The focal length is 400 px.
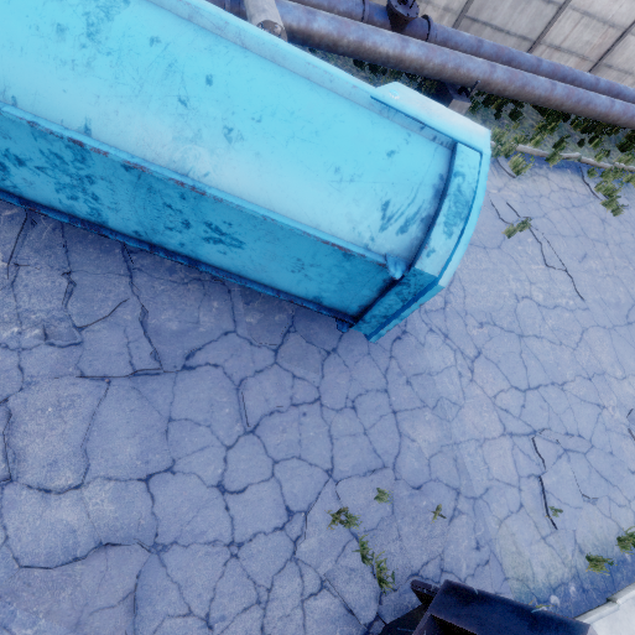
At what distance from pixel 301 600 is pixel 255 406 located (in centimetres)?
208

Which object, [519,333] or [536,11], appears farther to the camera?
[536,11]

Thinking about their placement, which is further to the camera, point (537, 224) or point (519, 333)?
point (537, 224)

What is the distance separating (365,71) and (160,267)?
7.31m

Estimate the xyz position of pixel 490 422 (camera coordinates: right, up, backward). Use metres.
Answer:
(2.64, -1.60, -5.85)

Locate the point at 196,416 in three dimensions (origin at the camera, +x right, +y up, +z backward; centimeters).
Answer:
(-138, -114, -456)

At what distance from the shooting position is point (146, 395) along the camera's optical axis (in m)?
4.50

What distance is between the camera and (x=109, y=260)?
16.7ft

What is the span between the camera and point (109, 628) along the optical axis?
11.4 ft

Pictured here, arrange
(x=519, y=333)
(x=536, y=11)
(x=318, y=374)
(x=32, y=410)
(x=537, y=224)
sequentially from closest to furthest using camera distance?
1. (x=32, y=410)
2. (x=318, y=374)
3. (x=519, y=333)
4. (x=537, y=224)
5. (x=536, y=11)

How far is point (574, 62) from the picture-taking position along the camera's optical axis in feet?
41.3

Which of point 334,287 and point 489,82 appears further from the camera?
point 489,82

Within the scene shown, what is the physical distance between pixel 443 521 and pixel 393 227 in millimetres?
3659

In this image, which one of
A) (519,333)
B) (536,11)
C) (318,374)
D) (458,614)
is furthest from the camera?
(536,11)

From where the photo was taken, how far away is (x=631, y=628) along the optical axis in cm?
502

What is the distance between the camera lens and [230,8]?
263 inches

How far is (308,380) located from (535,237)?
647 centimetres

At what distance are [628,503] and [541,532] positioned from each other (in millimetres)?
1969

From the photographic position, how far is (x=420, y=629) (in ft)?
11.1

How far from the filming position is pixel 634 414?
690 cm

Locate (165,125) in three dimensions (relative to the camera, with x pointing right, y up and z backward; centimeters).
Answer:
(-124, 157, -337)

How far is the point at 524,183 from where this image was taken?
9.48m

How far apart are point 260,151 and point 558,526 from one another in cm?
605
